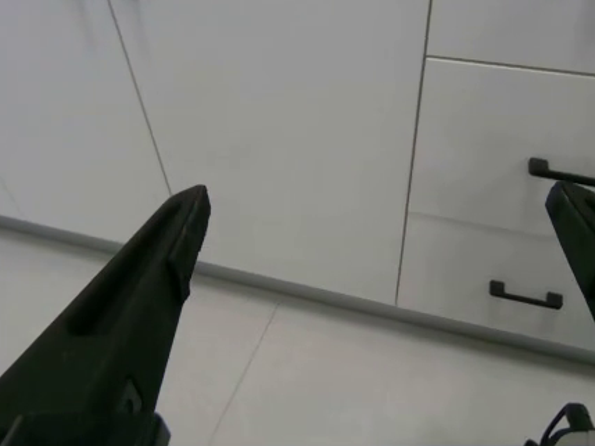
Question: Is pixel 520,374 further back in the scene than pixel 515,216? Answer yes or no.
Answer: Yes.

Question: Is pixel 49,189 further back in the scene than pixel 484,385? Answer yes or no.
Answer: Yes.

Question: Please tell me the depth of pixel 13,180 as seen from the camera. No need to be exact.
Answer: 36 inches.

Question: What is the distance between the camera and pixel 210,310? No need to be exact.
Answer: 35 inches.

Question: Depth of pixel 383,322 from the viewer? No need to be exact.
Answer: 33 inches.

